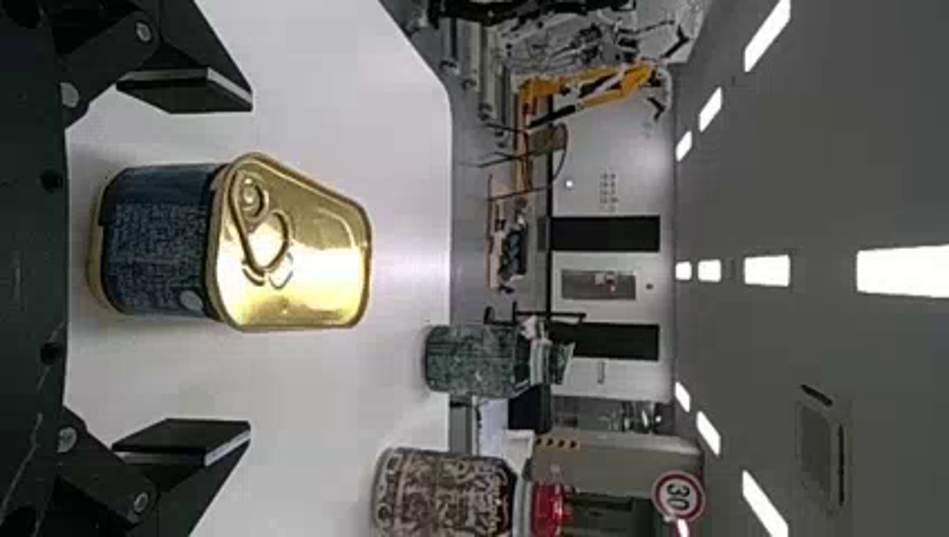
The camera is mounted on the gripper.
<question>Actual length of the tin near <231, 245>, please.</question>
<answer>around 10.0 cm</answer>
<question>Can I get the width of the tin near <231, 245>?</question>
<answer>around 4.7 cm</answer>
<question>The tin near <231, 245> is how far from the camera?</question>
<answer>around 14.1 cm</answer>
